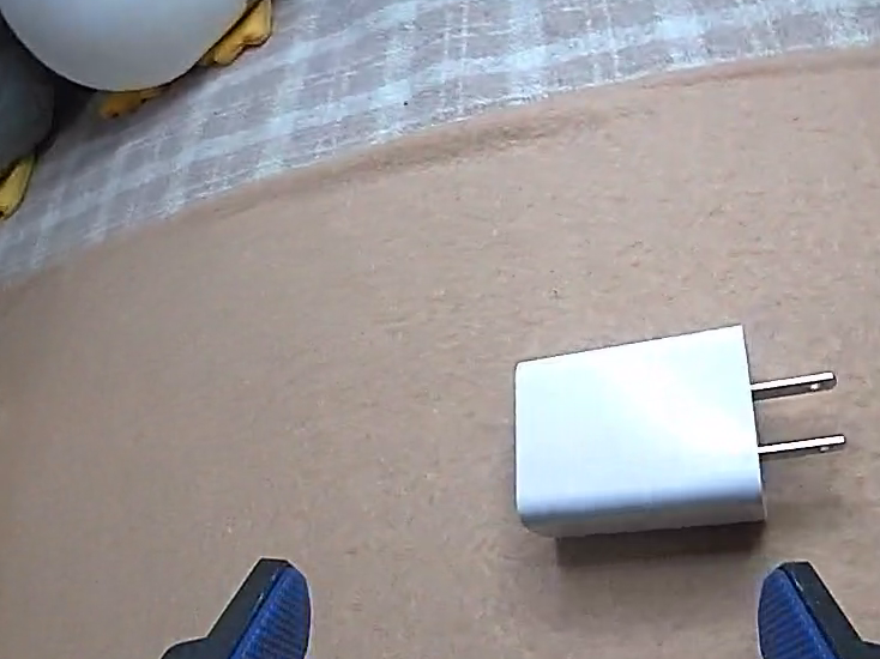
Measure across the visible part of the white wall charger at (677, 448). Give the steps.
True size ~ 3.7 cm
Edge pixels: (666, 337), (685, 529)
Size in the image = sqrt((685 - 666)**2 + (529 - 337)**2) = 193 px
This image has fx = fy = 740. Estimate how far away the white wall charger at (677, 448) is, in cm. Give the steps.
Distance from the camera = focal length * true size / size in the image = 740 * 3.7 / 193 = 14.2 cm
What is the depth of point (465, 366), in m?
0.181
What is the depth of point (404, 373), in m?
0.187
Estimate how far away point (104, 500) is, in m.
0.209
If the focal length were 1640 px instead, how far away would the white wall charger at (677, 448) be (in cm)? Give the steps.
Distance from the camera = focal length * true size / size in the image = 1640 * 3.7 / 193 = 31.4 cm
